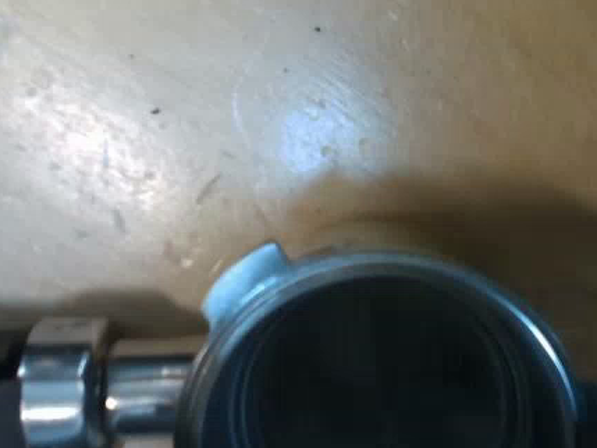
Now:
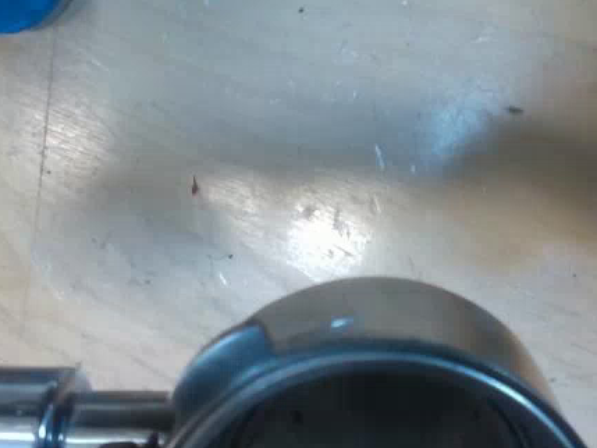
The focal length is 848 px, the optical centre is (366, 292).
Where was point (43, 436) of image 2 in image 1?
moved
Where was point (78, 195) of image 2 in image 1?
out of view
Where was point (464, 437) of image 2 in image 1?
moved
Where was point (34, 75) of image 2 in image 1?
out of view
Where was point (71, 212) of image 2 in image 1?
out of view
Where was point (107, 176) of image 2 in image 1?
out of view
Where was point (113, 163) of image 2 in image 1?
out of view
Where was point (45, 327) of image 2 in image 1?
out of view
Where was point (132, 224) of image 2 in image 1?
out of view
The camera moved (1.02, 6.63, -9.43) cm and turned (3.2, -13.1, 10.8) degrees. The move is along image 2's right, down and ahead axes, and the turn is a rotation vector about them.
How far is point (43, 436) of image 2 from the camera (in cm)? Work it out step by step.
Same point in image 1: it moved, so can't triangulate
Depth: about 12.7 cm
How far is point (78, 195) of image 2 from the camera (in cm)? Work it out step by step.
Same point in image 1: out of view, so can't triangulate
Depth: about 28.5 cm
